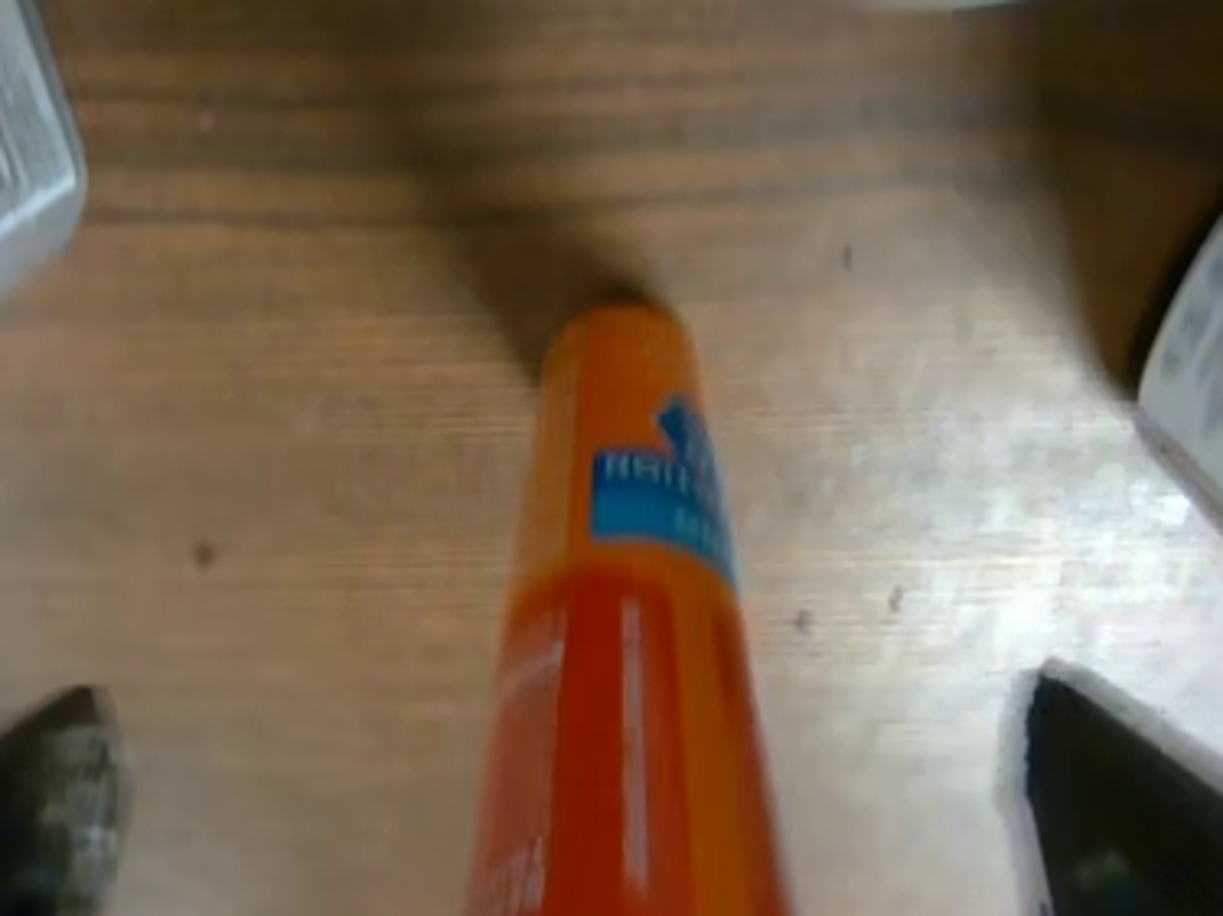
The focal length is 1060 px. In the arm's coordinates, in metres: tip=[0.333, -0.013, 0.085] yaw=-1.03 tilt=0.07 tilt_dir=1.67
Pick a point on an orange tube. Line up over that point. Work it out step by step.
Orange tube: at (614, 627)
Going straight down, the gripper lands at: (523, 747)
Offset right in the picture ≈ 0.009 m
Offset up in the picture ≈ 0.007 m
Picture right, in the arm's axes = (cos(yaw), sin(yaw)) = (cos(-1.03), sin(-1.03)) = (0.515, -0.857)
Picture up, in the arm's axes = (-sin(yaw), cos(yaw)) = (0.857, 0.515)
Move = offset right × picture right + offset up × picture up = 0.009 × (0.515, -0.857) + 0.007 × (0.857, 0.515) = (0.011, -0.004) m
New position = tip + move = (0.333, -0.013) + (0.011, -0.004) = (0.344, -0.017) m
Distance to move = √(0.011² + (-0.004)²) = 0.012 m
Lined up to begin with (within 0.02 m)? 0.012 < 0.02, so yes
